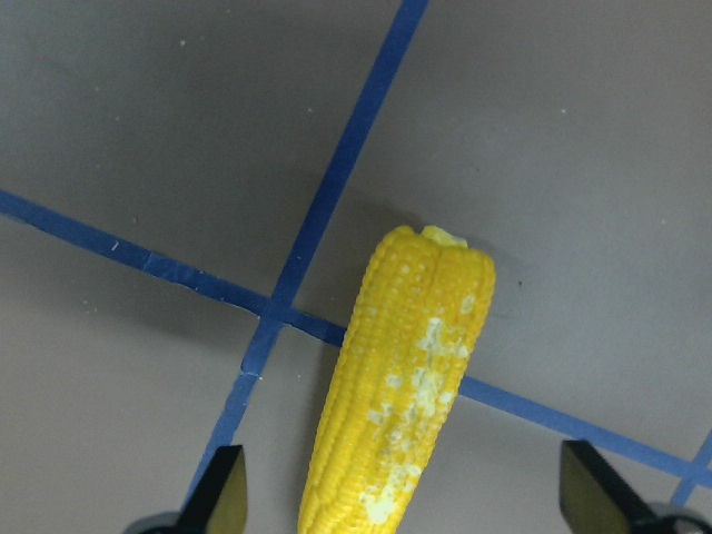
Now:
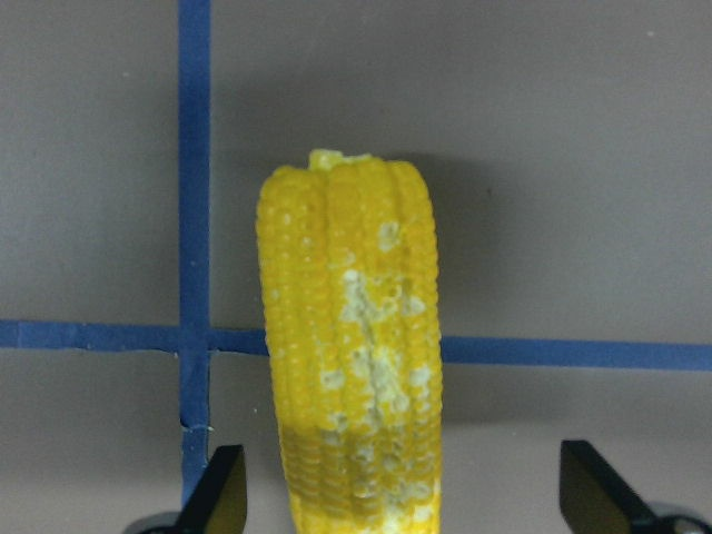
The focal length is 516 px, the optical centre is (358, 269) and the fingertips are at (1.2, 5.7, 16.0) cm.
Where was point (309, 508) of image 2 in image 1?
[336, 460]
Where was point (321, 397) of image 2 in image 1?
[380, 390]
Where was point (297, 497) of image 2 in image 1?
[328, 449]
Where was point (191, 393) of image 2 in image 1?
[258, 348]
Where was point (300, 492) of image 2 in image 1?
[333, 446]
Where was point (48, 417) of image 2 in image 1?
[142, 328]
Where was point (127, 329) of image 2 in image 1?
[230, 287]
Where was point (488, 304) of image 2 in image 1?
[487, 357]
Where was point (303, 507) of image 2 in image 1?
[330, 457]
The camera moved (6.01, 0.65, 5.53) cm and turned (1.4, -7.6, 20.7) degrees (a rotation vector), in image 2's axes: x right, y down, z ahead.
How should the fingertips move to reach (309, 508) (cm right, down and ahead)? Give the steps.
Match in image 1: (336, 460)
Lens distortion: small
With the camera's turn undone = (336, 460) rotated by (-1.4, 7.6, -20.7) degrees = (476, 460)
Shift in x = 476 - 309 = 167 px
Pixels from centre = 476 - 358 = 118 px
Depth = (focal length * move right - pixels from centre * move ahead) / shift = (516 * 6.01 - 118 * 5.53) / 167 = (3101.16 - 652.54) / 167 = 2448.62 / 167 = 14.7 cm
Right of the camera = (x - centre x) * depth / focal length = (309 - 358) * 14.7 / 516 = -1.4 cm
Down from the camera = (y - centre y) * depth / focal length = (508 - 269) * 14.7 / 516 = 6.8 cm
From the fingertips = (right, down, depth) - fingertips = (-1.4, 6.8, 14.7) - (1.2, 5.7, 16.0) = (-2.6, 1.1, -1.3) cm
Between the fingers? maybe
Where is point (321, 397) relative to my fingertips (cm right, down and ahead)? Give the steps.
Match in image 1: (380, 390)
Lens distortion: small
With the camera's turn undone = (380, 390) rotated by (-1.4, 7.6, -20.7) degrees = (493, 377)
Shift in x = 493 - 321 = 172 px
Pixels from centre = 493 - 358 = 135 px
Depth = (focal length * move right - pixels from centre * move ahead) / shift = (516 * 6.01 - 135 * 5.53) / 172 = (3101.16 - 746.55) / 172 = 2354.61 / 172 = 13.7 cm
Right of the camera = (x - centre x) * depth / focal length = (321 - 358) * 13.7 / 516 = -1.0 cm
Down from the camera = (y - centre y) * depth / focal length = (397 - 269) * 13.7 / 516 = 3.4 cm
From the fingertips = (right, down, depth) - fingertips = (-1.0, 3.4, 13.7) - (1.2, 5.7, 16.0) = (-2.2, -2.3, -2.3) cm
Between the fingers? no
